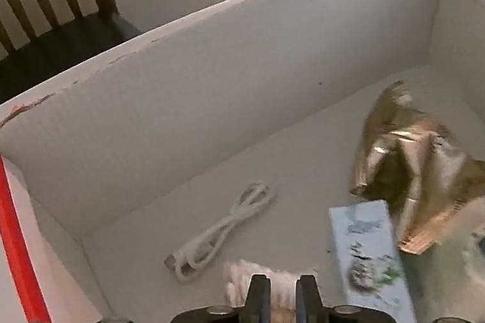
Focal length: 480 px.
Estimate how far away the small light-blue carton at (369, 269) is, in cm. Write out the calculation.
Physical size ≈ 3.1 cm
Endpoints: (340, 277), (400, 261)
Size in the image = √((400 − 340)² + (277 − 261)²) = 62 px
Distance = focal length × physical size / size in the image = 480 × 3.1 / 62 = 24.0 cm
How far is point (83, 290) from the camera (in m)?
0.22
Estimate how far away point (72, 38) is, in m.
0.86
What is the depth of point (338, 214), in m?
0.24
